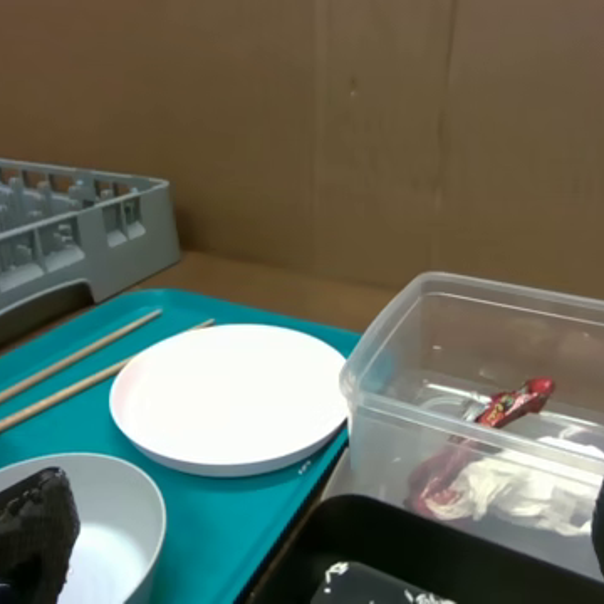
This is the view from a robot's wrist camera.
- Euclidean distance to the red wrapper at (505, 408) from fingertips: 0.284 m
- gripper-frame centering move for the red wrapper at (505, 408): right 0.111 m / down 0.140 m
